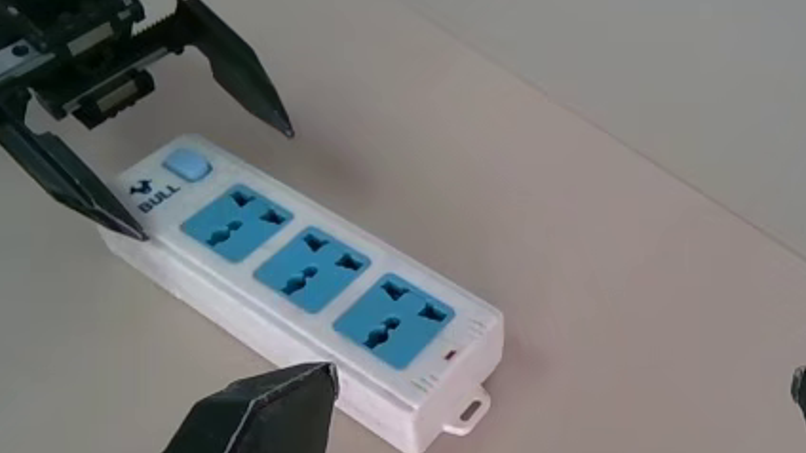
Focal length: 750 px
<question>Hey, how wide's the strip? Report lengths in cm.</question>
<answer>6.3 cm</answer>
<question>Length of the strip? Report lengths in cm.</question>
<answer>17.8 cm</answer>
